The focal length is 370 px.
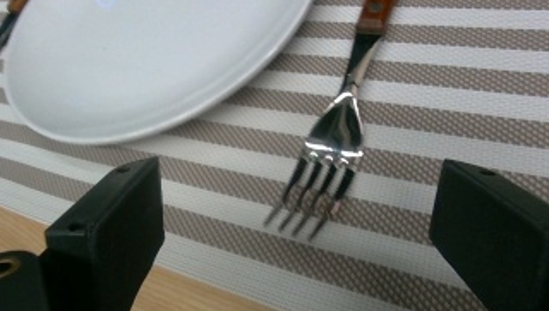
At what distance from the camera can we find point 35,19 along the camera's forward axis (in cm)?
24.3

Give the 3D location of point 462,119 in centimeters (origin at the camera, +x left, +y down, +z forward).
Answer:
(-7.4, -1.4, 15.0)

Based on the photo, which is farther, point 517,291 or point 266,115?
point 266,115

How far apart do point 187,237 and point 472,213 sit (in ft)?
0.364

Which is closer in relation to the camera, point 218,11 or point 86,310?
point 86,310

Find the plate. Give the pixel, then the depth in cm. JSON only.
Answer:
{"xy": [155, 43], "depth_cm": 21.6}

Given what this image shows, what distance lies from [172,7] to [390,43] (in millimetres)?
133

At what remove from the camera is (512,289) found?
73 millimetres

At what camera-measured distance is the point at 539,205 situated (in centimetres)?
7.3

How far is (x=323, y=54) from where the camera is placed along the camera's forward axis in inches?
7.25

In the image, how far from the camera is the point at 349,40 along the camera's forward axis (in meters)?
0.184

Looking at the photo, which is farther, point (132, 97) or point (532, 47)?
point (132, 97)

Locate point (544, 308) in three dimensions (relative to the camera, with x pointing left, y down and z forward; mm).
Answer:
(-48, 27, 67)

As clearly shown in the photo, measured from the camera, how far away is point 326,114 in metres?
0.167

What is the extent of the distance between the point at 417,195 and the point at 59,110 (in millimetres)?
185

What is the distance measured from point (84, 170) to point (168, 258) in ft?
0.242

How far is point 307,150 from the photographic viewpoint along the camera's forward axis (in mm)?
161

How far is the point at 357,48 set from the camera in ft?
0.583
